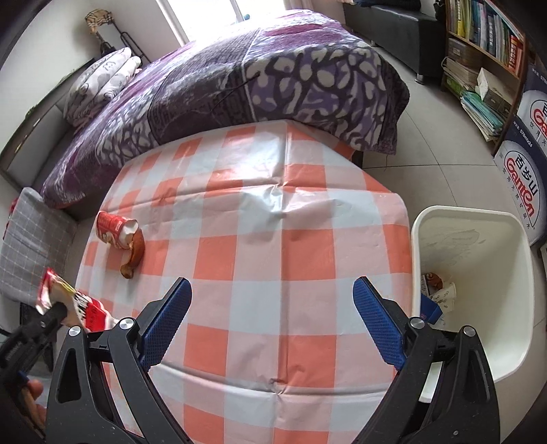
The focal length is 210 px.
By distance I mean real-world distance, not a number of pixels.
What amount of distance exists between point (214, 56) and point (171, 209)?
0.44m

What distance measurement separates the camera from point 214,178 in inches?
11.87

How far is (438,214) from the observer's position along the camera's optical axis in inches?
7.75

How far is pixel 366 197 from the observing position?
23.9 cm

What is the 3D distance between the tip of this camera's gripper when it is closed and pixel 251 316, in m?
0.10

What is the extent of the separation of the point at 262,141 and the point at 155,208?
0.21m

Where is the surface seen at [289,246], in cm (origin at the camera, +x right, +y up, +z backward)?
(1.7, -2.5, -22.5)

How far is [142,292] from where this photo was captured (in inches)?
10.00

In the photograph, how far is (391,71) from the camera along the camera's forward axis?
30.6 cm

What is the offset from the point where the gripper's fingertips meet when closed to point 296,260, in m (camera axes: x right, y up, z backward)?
(0.023, -0.003, -0.088)

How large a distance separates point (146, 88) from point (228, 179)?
594mm

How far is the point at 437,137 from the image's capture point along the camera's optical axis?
54.2 centimetres

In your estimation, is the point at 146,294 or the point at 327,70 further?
the point at 327,70

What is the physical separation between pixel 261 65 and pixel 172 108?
0.22m

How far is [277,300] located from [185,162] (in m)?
0.29

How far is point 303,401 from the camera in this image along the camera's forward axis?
14.8cm

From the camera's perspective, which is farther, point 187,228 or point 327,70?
point 327,70

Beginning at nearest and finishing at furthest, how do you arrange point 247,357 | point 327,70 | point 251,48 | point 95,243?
1. point 247,357
2. point 327,70
3. point 95,243
4. point 251,48

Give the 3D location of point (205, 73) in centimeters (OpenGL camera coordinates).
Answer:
(-15.0, 33.3, -36.5)

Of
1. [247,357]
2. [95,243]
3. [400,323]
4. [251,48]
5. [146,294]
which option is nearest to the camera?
[400,323]

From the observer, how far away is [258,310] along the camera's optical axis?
8.05 inches

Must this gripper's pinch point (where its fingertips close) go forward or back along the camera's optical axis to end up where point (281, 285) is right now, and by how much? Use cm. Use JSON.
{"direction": "forward", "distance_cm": 8.0}

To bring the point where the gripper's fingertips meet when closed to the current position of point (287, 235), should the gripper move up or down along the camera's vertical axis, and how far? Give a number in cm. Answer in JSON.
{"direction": "up", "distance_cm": 2.4}

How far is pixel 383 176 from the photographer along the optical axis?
0.53 metres

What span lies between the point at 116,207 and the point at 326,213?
16.05 inches

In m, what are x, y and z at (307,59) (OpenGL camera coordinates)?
(0.063, 0.306, -0.303)

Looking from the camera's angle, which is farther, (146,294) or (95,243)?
(95,243)
